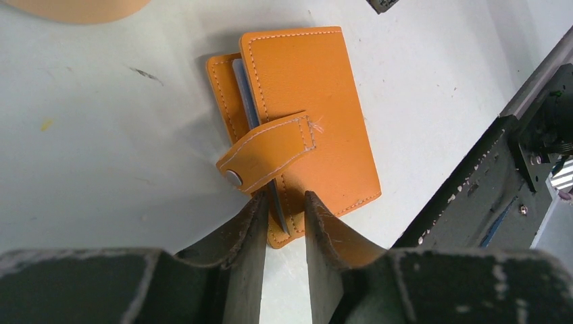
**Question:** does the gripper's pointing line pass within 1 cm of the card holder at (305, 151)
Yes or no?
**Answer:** no

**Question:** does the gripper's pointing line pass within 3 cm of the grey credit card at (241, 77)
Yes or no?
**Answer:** no

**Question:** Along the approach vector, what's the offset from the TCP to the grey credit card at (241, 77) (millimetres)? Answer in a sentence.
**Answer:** For the fingertips to be even with the grey credit card at (241, 77), the arm must advance 38 mm.

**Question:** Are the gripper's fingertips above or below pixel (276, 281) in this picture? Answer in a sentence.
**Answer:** In the picture, the gripper's fingertips are above pixel (276, 281).

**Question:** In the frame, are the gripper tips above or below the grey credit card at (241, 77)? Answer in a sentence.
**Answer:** The gripper tips appear below the grey credit card at (241, 77) in the frame.

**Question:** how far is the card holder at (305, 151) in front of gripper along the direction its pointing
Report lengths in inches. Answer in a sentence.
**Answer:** The fingertips would come level with the card holder at (305, 151) after a forward move of 0.6 in.

